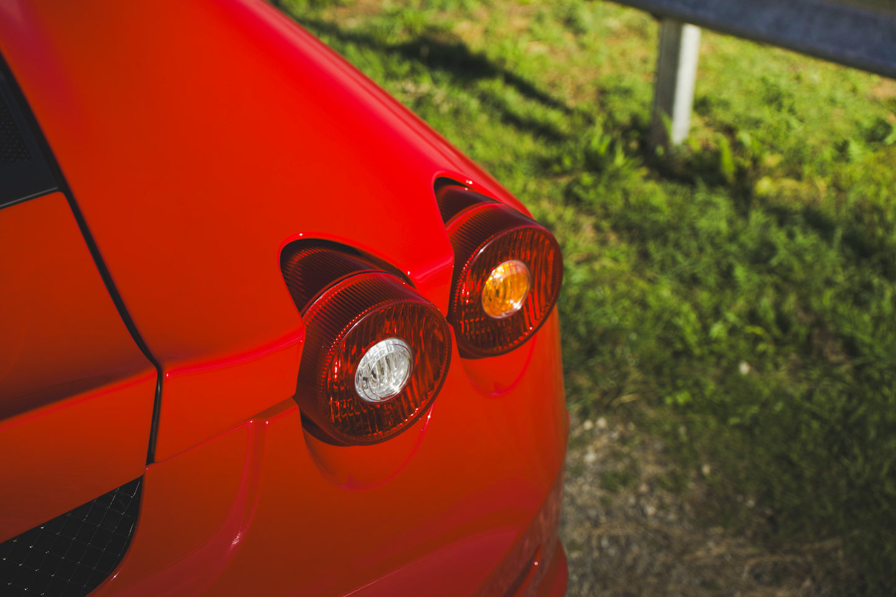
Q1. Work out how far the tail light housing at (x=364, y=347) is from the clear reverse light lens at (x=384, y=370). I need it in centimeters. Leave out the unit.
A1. 3.6

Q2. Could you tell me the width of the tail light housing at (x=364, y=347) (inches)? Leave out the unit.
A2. 5.7

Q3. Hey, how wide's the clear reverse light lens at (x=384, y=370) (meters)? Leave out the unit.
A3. 0.049

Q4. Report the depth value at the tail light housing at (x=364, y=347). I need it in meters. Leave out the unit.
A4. 0.969

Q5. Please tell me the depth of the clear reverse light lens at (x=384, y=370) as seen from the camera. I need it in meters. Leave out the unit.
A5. 0.992

